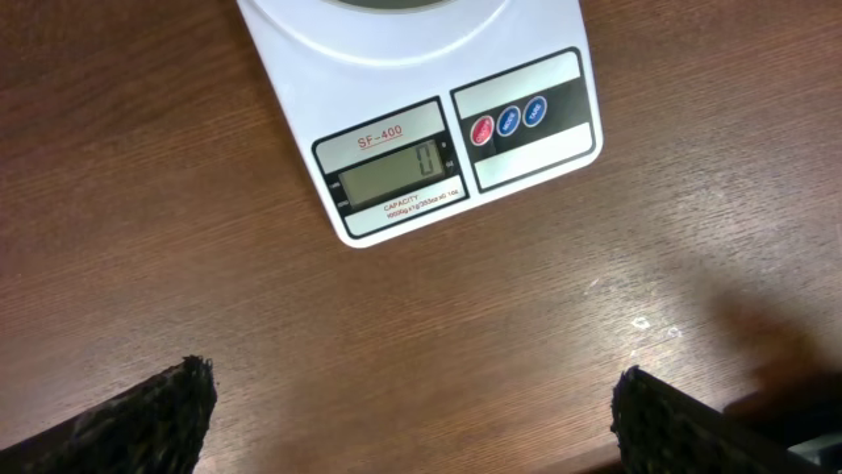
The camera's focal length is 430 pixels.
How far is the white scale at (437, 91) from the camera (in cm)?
21.1
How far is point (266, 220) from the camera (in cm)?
24.0
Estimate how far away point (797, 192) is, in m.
0.267
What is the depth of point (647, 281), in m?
0.272
